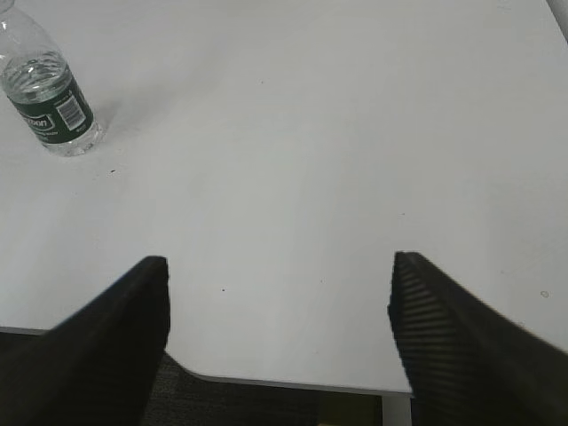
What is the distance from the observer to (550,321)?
13.70 inches

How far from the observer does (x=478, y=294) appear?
36.2cm

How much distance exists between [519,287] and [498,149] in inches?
6.07

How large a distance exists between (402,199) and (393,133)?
8.6 centimetres

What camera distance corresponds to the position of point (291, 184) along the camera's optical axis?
1.417 ft

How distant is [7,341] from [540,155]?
1.705 feet

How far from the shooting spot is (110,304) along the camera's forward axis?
9.0cm

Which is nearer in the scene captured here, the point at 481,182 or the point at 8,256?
the point at 8,256

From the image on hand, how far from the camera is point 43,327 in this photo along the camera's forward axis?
0.35 meters

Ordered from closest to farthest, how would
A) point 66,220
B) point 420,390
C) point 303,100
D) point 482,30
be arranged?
point 420,390 < point 66,220 < point 303,100 < point 482,30

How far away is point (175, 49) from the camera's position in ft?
1.83

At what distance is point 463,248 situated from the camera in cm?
38.7

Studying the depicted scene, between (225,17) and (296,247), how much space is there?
1.203ft

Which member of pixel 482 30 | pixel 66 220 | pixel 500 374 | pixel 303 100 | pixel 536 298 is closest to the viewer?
pixel 500 374

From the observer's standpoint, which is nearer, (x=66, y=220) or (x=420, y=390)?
(x=420, y=390)

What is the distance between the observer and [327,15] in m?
0.59

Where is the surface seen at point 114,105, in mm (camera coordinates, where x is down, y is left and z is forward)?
(-105, 196, 502)

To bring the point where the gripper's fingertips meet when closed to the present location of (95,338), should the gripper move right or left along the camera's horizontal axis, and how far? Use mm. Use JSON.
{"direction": "left", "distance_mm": 33}

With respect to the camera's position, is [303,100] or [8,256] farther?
[303,100]

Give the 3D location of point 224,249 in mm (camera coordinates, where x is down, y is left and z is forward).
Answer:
(47, 55, 390)

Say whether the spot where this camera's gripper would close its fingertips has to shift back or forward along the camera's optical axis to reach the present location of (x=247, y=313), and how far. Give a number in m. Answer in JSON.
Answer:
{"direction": "forward", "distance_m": 0.235}

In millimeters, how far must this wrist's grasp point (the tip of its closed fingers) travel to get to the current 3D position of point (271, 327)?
242

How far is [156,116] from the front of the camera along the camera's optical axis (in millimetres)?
490

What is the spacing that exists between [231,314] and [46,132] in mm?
252

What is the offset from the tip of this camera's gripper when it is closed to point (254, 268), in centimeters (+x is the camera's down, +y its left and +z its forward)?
(3.7, 2.7, 25.8)

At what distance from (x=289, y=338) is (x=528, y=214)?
0.25 meters

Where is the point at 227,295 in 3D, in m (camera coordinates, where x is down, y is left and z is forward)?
(0.083, 0.049, 0.365)
